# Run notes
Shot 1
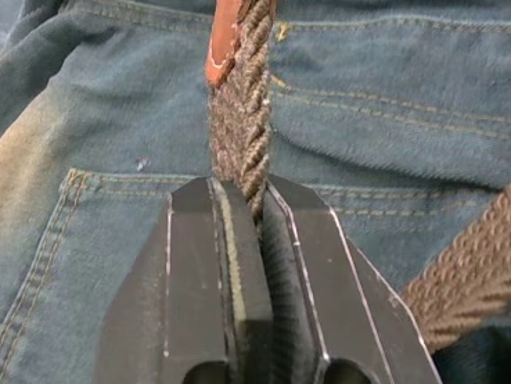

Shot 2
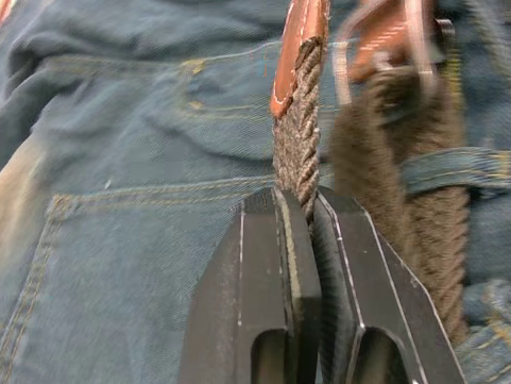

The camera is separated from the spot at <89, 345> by 204 mm.
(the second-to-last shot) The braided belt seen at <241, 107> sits 96 mm from the camera.
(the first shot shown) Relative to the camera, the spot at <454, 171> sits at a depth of 185 mm.
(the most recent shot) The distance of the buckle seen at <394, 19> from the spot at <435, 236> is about 73 mm.
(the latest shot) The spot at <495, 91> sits 141 mm from the camera.
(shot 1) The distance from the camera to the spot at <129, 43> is 293 mm.
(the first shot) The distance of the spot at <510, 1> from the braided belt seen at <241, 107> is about 156 mm.
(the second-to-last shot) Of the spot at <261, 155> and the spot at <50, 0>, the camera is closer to the spot at <261, 155>.
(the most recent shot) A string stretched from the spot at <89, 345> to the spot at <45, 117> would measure 169 mm.
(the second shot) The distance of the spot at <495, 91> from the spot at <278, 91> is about 82 mm.
